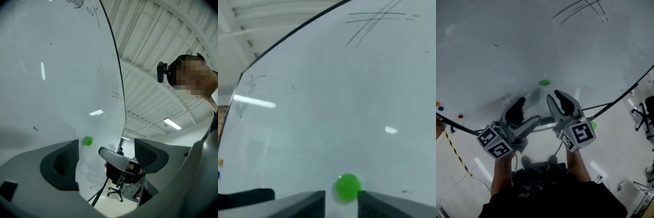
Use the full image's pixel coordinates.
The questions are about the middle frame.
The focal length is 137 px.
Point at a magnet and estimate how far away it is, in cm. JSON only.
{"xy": [347, 188], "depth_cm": 14.6}
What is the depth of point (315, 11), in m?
1.33
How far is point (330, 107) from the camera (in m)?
0.20
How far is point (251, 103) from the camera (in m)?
0.36
